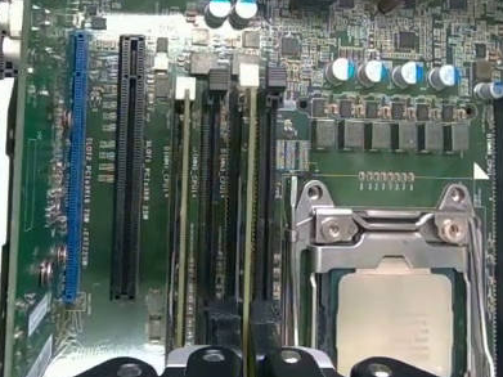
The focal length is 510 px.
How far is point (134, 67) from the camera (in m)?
0.180
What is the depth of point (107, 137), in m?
0.180
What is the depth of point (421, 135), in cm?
19.0
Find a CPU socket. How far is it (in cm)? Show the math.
Location: (391, 292)
Endpoints: (284, 283), (484, 289)
Size in the image = √((484 − 284)² + (289 − 283)²) = 200 px
Actual size ≈ 7.5 cm
Distance from the camera = focal length × actual size ÷ size in the image = 510 × 7.5 ÷ 200 = 19.1 cm
